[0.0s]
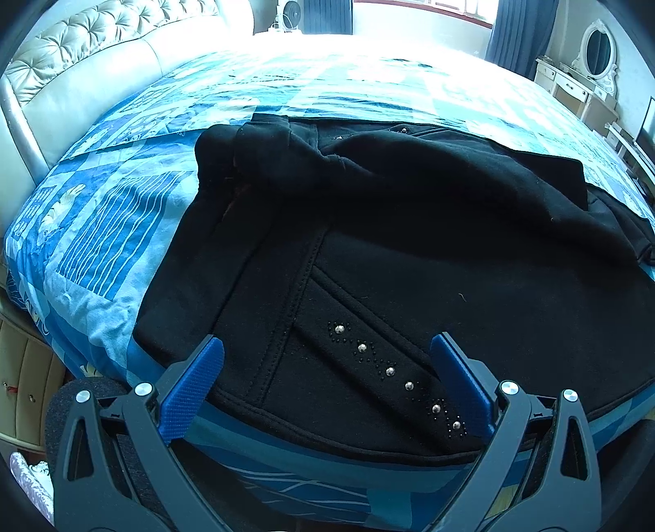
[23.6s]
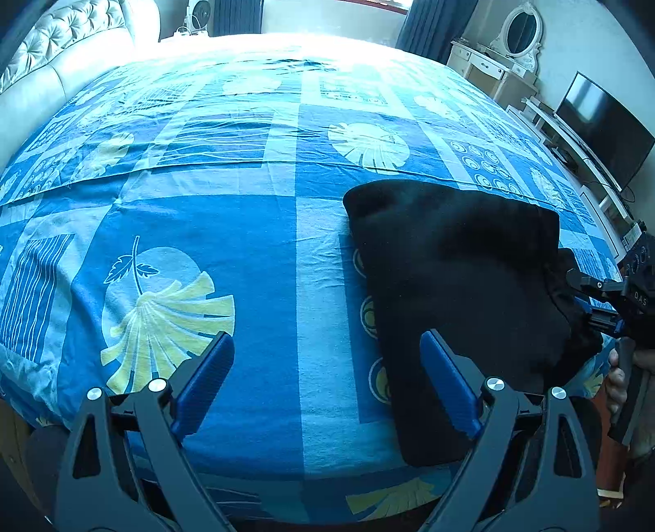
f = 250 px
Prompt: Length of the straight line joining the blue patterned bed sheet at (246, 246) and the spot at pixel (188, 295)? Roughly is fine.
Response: Approx. 0.06 m

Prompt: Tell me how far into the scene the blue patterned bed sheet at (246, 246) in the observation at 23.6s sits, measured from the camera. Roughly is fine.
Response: Approx. 0.20 m

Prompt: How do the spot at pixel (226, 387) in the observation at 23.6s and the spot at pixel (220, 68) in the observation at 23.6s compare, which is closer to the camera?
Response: The spot at pixel (226, 387) in the observation at 23.6s

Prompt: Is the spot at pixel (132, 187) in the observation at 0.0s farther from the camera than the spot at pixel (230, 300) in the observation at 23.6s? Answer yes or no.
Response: Yes

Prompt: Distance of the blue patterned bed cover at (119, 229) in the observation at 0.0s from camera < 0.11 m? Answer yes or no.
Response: No

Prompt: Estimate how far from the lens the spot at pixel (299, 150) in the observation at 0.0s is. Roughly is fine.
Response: Approx. 0.16 m

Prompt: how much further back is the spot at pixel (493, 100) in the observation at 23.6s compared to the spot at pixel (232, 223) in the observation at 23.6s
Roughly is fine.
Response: Approx. 1.28 m

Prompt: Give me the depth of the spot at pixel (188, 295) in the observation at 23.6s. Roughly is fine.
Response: Approx. 0.17 m

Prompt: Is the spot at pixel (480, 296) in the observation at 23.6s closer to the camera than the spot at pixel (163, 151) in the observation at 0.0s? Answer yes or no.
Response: Yes

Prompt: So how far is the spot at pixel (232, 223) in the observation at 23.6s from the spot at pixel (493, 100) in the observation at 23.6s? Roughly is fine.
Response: Approx. 2.46 m

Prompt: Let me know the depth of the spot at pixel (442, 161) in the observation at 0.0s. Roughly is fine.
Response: Approx. 0.15 m

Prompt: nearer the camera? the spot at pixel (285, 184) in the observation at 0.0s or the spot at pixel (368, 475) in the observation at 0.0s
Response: The spot at pixel (368, 475) in the observation at 0.0s

